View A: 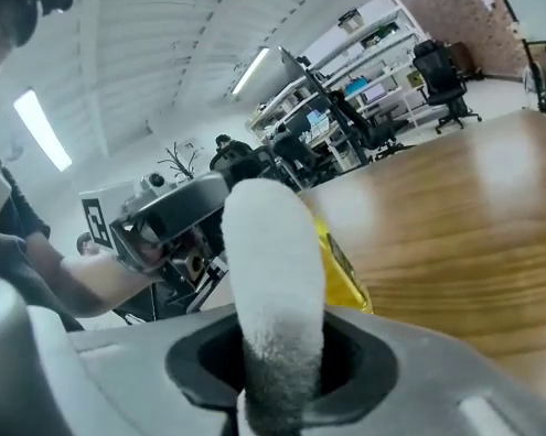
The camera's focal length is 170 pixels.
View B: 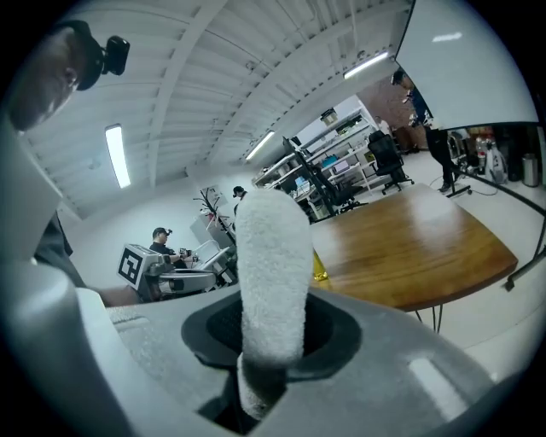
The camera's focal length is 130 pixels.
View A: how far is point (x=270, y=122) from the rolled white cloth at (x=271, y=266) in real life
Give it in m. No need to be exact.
4.5
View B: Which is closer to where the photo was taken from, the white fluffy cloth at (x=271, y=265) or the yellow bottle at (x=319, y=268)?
white fluffy cloth
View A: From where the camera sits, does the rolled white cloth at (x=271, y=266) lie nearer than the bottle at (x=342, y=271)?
yes
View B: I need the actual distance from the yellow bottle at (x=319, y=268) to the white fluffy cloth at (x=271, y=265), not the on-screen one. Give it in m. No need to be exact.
0.4
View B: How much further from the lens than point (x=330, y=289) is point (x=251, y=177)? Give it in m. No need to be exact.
4.0
